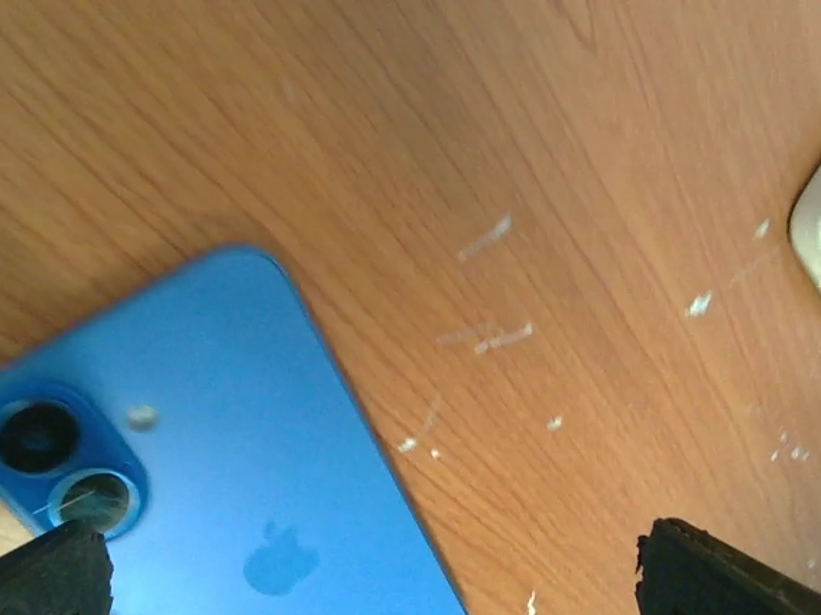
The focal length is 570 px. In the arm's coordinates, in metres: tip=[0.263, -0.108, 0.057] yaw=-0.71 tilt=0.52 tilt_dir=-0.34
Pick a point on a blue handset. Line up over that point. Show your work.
Blue handset: at (242, 477)
Going straight down, the gripper lands at: (285, 457)
Gap right in the picture ≈ -0.011 m
Gap up in the picture ≈ -0.003 m
Picture right, in the arm's axes = (cos(yaw), sin(yaw)) = (cos(-0.71), sin(-0.71)) = (0.758, -0.652)
Picture up, in the arm's axes = (-sin(yaw), cos(yaw)) = (0.652, 0.758)
Move = gap right × picture right + gap up × picture up = -0.011 × (0.758, -0.652) + (-0.003) × (0.652, 0.758) = (-0.010, 0.005) m
New position = tip + move = (0.263, -0.108) + (-0.010, 0.005) = (0.253, -0.103) m
Length of the move = √((-0.010)² + 0.005²) = 0.011 m
Lined up already (within 0.02 m)? 0.011 < 0.02, so yes
